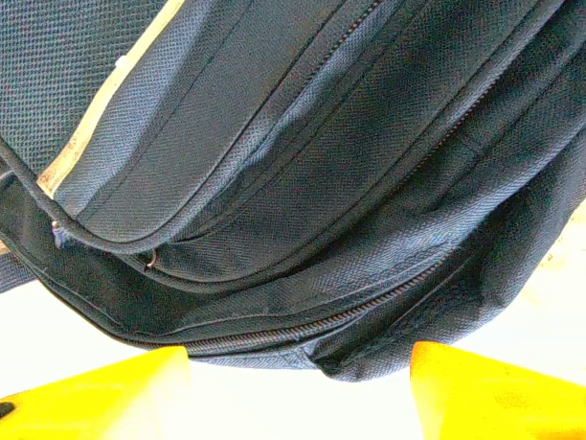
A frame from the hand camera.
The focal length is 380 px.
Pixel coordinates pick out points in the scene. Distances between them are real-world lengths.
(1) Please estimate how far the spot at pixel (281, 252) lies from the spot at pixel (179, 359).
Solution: 2.6 in
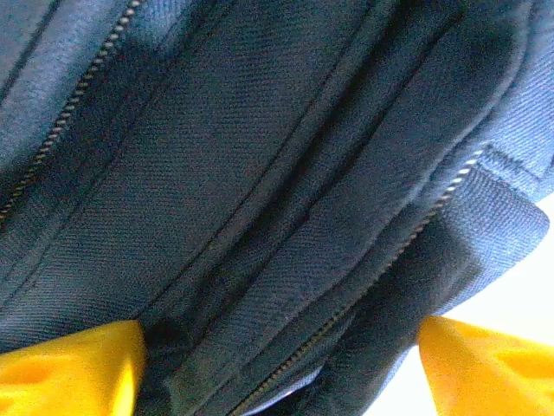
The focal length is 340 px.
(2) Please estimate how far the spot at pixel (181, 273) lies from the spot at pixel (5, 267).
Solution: 1.9 in
